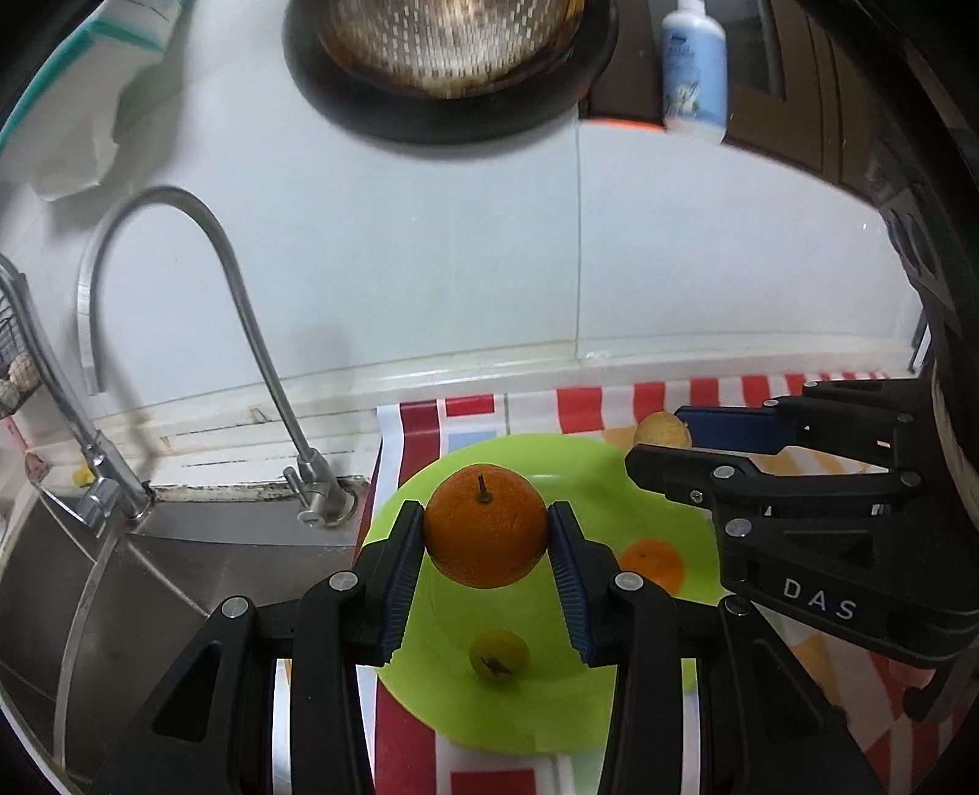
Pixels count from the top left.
[request] Depth from the camera, the orange near column 484, row 517 as reference: is the lime green plate near column 558, row 705 closer or farther?
[reply] Farther.
[request] Judging by the image, which way, down or up, should the yellowish fruit near column 497, row 655 go to reach the orange near column 484, row 517?
[reply] Up.
[request] With respect to the picture, does the lime green plate near column 558, row 705 head down or up to reach the striped cloth near column 426, row 428?
[reply] Up.
[request] Tell me: is the yellowish fruit near column 497, row 655 closer to or farther from the camera than the striped cloth near column 426, row 428?
[reply] Closer.
[request] Quick one: the orange near column 484, row 517 wider than 2 centimeters?
[reply] Yes.
